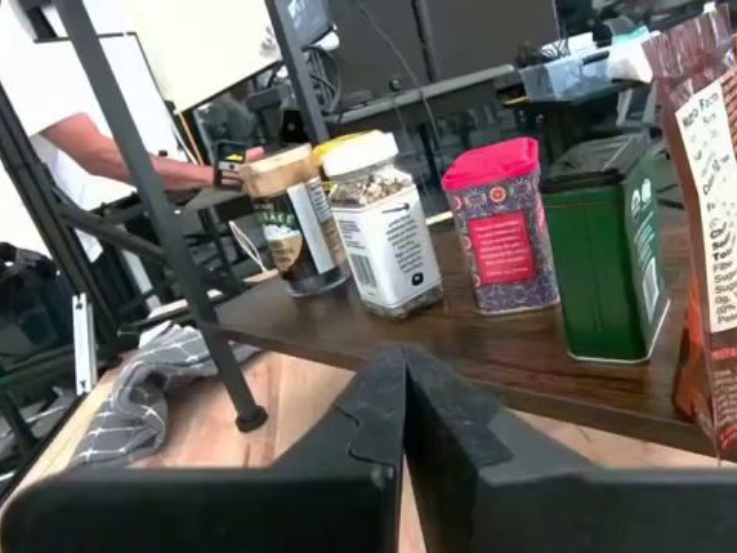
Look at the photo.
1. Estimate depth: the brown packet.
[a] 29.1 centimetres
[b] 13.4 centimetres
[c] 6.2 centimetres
b
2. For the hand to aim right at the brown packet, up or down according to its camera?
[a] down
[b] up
a
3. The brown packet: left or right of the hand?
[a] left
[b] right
b
